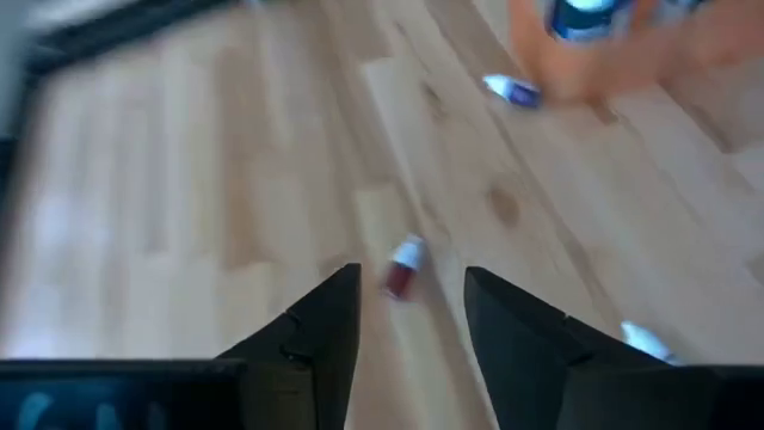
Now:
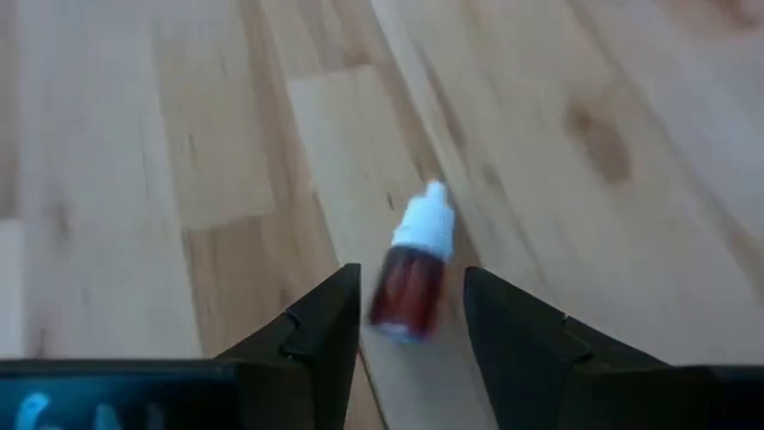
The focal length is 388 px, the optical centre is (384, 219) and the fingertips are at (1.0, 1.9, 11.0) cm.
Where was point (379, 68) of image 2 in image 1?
[395, 181]
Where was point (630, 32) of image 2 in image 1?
[531, 139]
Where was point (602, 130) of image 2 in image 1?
[505, 199]
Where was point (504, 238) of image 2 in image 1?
[450, 263]
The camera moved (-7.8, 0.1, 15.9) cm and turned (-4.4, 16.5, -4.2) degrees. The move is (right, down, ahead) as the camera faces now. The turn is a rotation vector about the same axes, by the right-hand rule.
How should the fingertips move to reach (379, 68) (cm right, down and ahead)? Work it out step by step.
In image 1: (395, 181)
Lens distortion: small
With the camera's turn undone = (395, 181) rotated by (4.4, -16.5, 4.2) degrees = (285, 145)
Parallax in x = 285 - 379 = -94 px
Pixels from centre = 285 - 384 = -99 px
Depth = (focal length * move right - pixels from centre * move ahead) / parallax = (388 * (-7.8) - (-99) * 15.9) / (-94) = (-3026.4 - (-1574.1)) / (-94) = -1452.3 / (-94) = 15.4 cm
Right of the camera = (x - centre x) * depth / focal length = (379 - 384) * 15.4 / 388 = -0.2 cm
Down from the camera = (y - centre y) * depth / focal length = (68 - 219) * 15.4 / 388 = -6.0 cm
From the fingertips = (right, down, depth) - fingertips = (-0.2, -6.0, 15.4) - (1.0, 1.9, 11.0) = (-1.2, -7.9, 4.4) cm
Would closing now pinch that exact spot? no
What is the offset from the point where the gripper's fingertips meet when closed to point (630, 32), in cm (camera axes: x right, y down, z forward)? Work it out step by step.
In image 1: (531, 139)
Lens distortion: small
With the camera's turn undone = (531, 139) rotated by (4.4, -16.5, 4.2) degrees = (420, 120)
Parallax in x = 420 - 630 = -210 px
Pixels from centre = 420 - 384 = 36 px
Depth = (focal length * move right - pixels from centre * move ahead) / parallax = (388 * (-7.8) - 36 * 15.9) / (-210) = (-3026.4 - 572.4) / (-210) = -3598.8 / (-210) = 17.1 cm
Right of the camera ≈ 11.0 cm
Down from the camera ≈ -8.3 cm
From the fingertips = (right, down, depth) - fingertips = (11.0, -8.3, 17.1) - (1.0, 1.9, 11.0) = (10.0, -10.2, 6.1) cm
Would closing now pinch that exact spot? no
